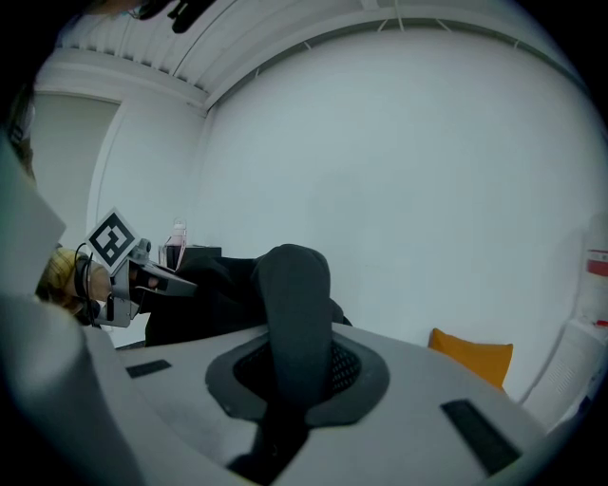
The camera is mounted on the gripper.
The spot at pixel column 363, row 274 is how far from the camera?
Looks like 20.6 inches.
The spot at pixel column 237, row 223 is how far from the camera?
Looks like 34.9 inches.
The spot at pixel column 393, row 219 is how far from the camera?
Looks like 18.3 inches.
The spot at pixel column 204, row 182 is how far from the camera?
Looks like 45.2 inches.
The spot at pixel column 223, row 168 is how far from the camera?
Looks like 38.9 inches.
